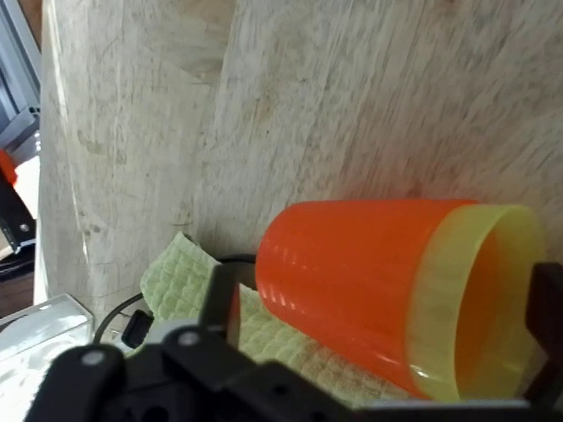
How far is the spot at (205,184) beyond the spot at (516,117) as seen from the camera in meters? Answer in JSON.
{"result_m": 0.117}
The spot at (250,209) and the spot at (383,6): which is further from the camera? Answer in JSON.
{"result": "spot at (250,209)"}
Say the depth of the spot at (201,228). I need it in meters. Answer in JSON.
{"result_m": 0.333}
How far off is the spot at (110,20) from whoever took this picture in meters? Answer in JSON.
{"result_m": 0.329}
Depth estimate for the spot at (223,152), please. I need it in meters. Answer in JSON.
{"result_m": 0.304}
